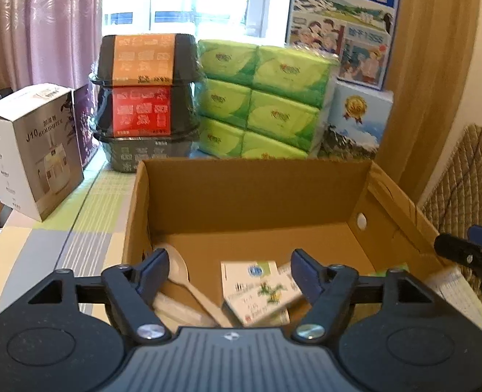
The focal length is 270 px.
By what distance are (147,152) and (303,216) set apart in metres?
0.29

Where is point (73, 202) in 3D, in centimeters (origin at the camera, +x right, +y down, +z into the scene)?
(-28.7, 1.2, 40.6)

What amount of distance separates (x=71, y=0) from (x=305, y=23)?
114.7 cm

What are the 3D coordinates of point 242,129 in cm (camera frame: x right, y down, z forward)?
(0.3, -12.7, 51.0)

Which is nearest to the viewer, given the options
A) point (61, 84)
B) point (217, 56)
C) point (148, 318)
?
point (148, 318)

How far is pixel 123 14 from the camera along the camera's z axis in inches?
44.94

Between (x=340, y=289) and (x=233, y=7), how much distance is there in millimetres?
1649

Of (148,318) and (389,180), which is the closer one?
(148,318)

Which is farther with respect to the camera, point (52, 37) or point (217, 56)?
point (52, 37)

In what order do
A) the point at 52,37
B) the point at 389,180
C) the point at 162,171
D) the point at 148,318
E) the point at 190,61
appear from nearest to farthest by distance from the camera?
the point at 148,318 → the point at 162,171 → the point at 389,180 → the point at 190,61 → the point at 52,37

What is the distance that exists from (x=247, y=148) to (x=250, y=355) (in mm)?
487

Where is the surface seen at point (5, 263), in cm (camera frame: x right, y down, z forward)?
(-34.0, 10.2, 27.4)

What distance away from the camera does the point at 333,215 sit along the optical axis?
434 millimetres

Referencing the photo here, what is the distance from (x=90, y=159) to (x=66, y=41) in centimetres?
96.6

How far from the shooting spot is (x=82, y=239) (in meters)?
0.35

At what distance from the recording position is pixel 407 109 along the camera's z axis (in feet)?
2.23

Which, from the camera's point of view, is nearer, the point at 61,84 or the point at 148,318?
the point at 148,318

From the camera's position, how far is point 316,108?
421mm

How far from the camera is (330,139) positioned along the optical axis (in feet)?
1.81

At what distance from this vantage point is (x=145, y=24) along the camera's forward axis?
3.844ft

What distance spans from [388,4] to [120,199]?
24.84 inches

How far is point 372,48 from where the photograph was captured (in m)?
0.44

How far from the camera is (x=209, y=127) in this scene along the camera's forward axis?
1.794 feet
